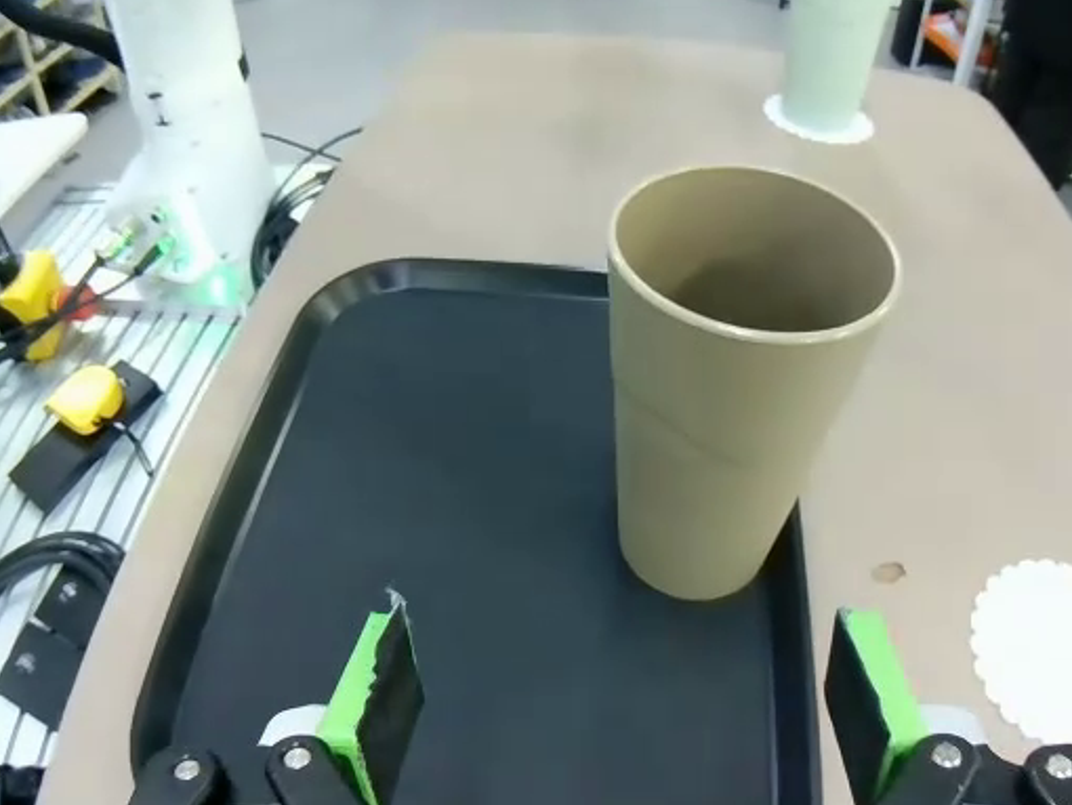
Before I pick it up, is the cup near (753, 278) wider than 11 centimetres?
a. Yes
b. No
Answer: b
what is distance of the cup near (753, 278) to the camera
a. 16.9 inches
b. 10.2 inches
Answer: b
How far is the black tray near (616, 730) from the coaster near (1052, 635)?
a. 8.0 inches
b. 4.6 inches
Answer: a
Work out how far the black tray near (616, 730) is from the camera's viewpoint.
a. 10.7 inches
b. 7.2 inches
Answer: a
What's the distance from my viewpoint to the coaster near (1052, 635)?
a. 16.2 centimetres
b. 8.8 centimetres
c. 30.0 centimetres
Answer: c
